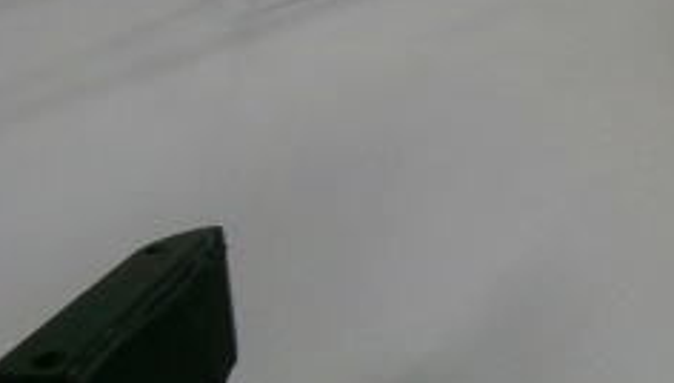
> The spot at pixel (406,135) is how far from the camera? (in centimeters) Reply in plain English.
The estimated depth of the spot at pixel (406,135) from the camera is 19.9 cm.
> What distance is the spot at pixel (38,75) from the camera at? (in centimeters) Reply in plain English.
In this image, the depth of the spot at pixel (38,75) is roughly 22.0 cm.
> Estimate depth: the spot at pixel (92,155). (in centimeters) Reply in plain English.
The camera sees the spot at pixel (92,155) at a depth of 19.6 cm.
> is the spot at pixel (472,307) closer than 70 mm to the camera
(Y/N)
N
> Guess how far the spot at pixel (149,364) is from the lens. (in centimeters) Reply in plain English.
From the viewpoint of this photo, the spot at pixel (149,364) is 7.6 cm away.
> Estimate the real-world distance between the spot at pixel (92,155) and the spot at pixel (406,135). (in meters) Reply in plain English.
The vector from the spot at pixel (92,155) to the spot at pixel (406,135) has a length of 0.094 m.
